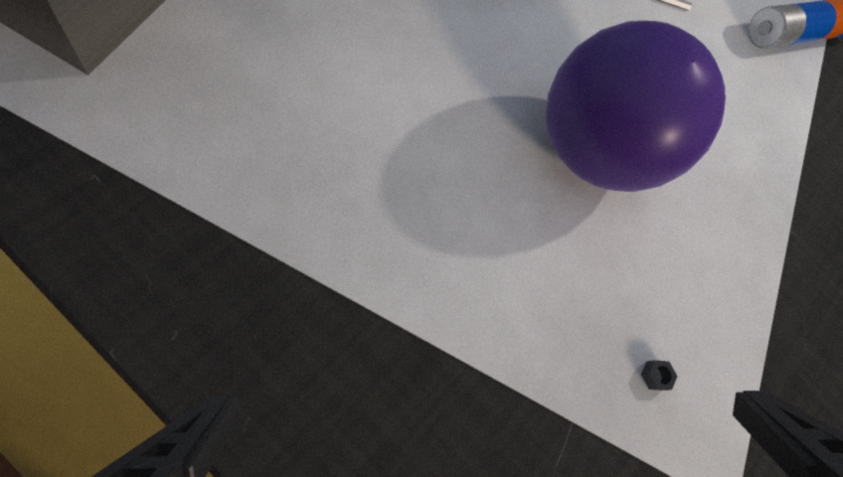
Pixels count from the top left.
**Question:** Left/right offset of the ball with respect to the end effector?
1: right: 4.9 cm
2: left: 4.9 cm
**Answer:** 1

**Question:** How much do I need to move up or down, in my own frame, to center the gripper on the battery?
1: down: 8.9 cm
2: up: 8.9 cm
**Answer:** 2

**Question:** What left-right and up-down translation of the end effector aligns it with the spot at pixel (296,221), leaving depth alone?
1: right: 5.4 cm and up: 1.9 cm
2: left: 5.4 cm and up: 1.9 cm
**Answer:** 2

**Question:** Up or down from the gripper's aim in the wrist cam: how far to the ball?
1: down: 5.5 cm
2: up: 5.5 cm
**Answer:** 2

